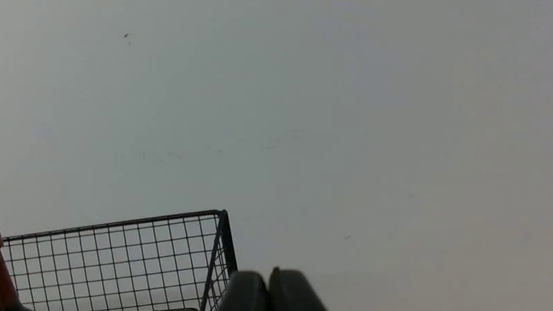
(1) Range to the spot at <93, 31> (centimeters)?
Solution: It's roughly 61.9 centimeters from the lens.
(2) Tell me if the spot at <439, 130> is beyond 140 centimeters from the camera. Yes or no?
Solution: no
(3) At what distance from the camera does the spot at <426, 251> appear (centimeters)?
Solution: Depth: 61.5 centimeters.
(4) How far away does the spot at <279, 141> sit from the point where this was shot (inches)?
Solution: Estimated at 24.2 inches.
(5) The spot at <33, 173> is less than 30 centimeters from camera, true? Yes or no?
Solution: no
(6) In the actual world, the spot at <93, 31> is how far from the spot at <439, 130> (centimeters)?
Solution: roughly 35.2 centimeters
